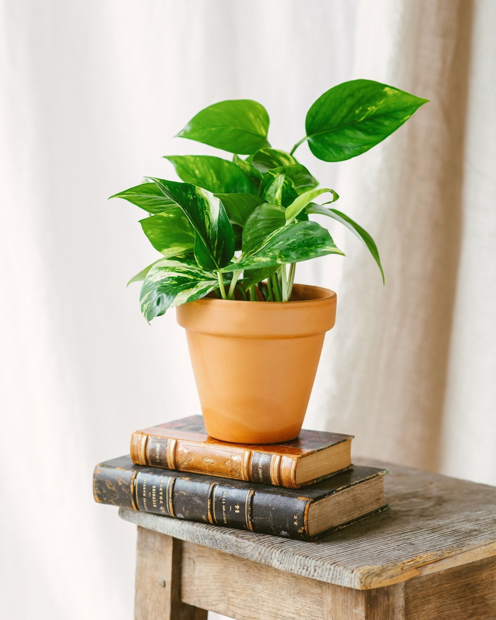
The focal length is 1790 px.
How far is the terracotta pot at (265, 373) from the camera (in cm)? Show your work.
Edge pixels: (176, 313), (335, 313)
Physical span ~ 15.4 cm
Span in pixels = 335 - 176 = 159 px
Depth = focal length * physical span / span in pixels = 1790 * 15.4 / 159 = 173.4 cm
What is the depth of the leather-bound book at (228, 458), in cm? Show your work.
Edge pixels: (131, 436), (350, 464)
Physical span ~ 21.5 cm
Span in pixels = sqrt((350 - 131)**2 + (464 - 436)**2) = 221 px
Depth = focal length * physical span / span in pixels = 1790 * 21.5 / 221 = 174.1 cm
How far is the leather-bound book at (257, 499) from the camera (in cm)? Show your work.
Edge pixels: (94, 493), (386, 504)
Physical span ~ 28.1 cm
Span in pixels = sqrt((386 - 94)**2 + (504 - 493)**2) = 292 px
Depth = focal length * physical span / span in pixels = 1790 * 28.1 / 292 = 172.3 cm
